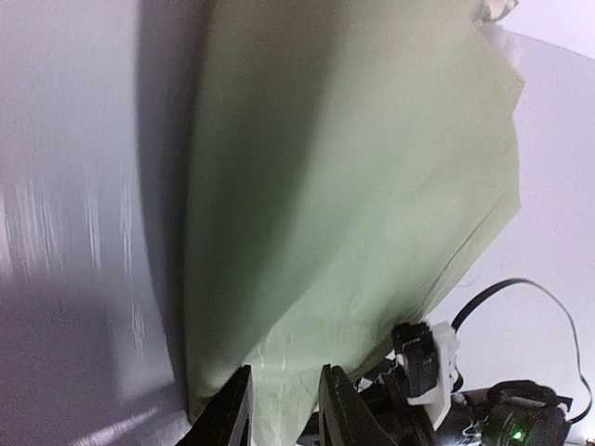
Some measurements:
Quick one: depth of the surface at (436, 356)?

about 18.0 centimeters

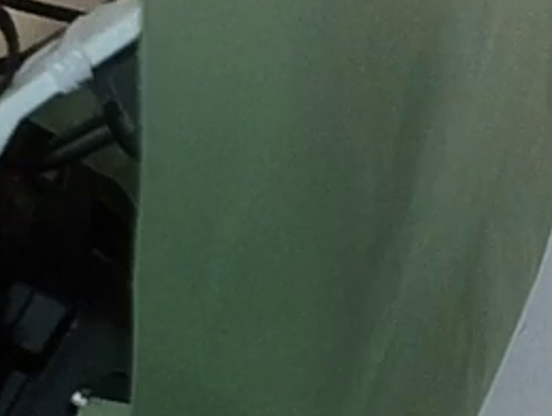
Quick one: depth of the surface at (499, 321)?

about 21.2 centimeters

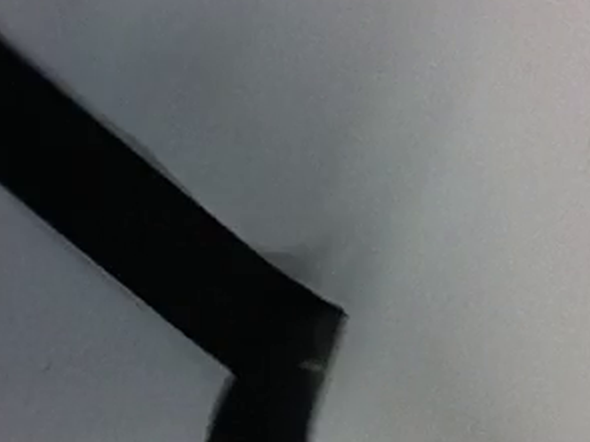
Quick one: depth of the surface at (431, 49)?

about 16.4 centimeters

